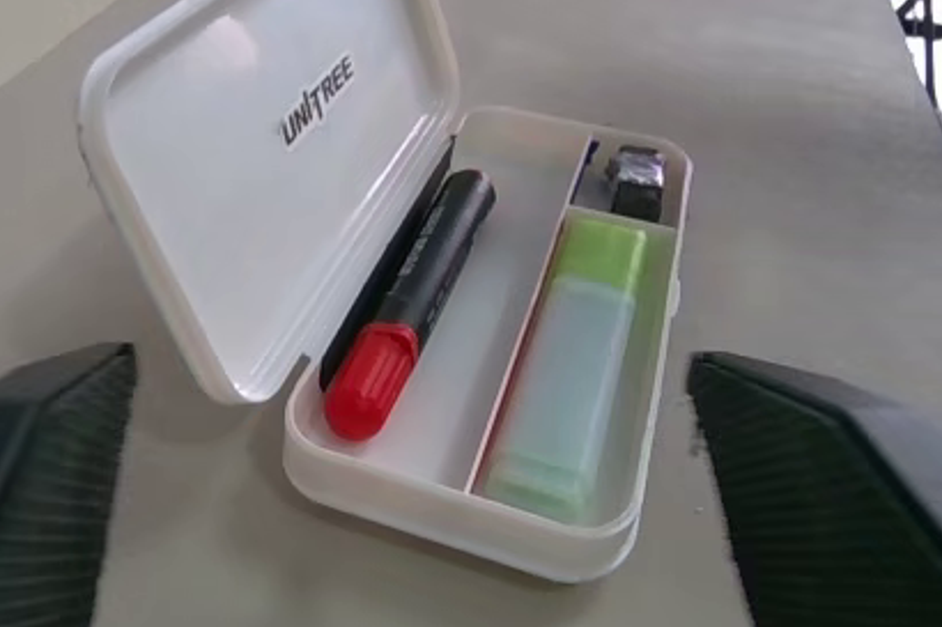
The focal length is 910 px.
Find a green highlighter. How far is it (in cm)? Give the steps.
Position in the image: (554, 421)
Opposite edges: (524, 359), (619, 378)
Span in pixels = √((619 − 524)² + (378 − 359)²) = 97 px
True span ≈ 2.7 cm
Depth = focal length × true span ÷ span in pixels = 910 × 2.7 ÷ 97 = 25.3 cm
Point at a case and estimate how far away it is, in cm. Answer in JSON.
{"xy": [265, 129], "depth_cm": 23.8}
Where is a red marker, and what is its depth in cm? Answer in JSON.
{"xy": [382, 359], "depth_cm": 24.2}
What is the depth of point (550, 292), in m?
0.282
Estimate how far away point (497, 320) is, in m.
0.278
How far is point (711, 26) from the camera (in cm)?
48.4
